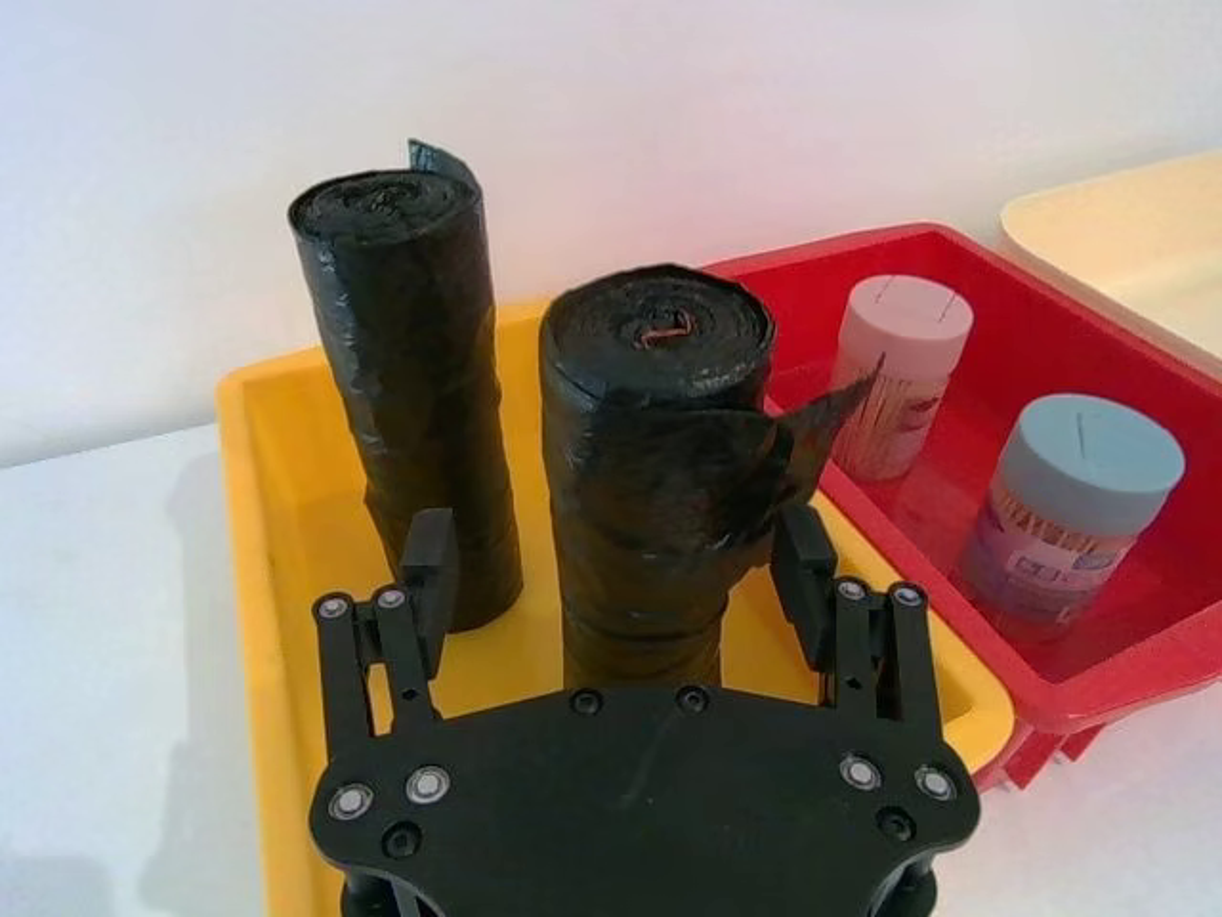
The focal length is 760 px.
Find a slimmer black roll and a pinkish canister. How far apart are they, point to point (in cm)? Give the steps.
Slimmer black roll: pixel (405, 383), depth ~ 20.2 cm
Pinkish canister: pixel (904, 373), depth ~ 30.6 cm
Offset across the image ~ 17.5 cm
Depth offset = 30.6 - 20.2 = 10.4 cm
Straight-line distance = sqrt(offset across the image**2 + depth offset**2) = sqrt(17.5**2 + 10.4**2) = 20.4 cm
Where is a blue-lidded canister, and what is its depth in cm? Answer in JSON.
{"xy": [1074, 491], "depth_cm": 23.5}
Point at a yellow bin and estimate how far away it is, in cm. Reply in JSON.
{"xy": [268, 535], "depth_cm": 23.7}
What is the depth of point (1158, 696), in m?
0.20
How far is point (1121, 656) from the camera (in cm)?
20.2
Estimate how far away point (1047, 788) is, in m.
0.25
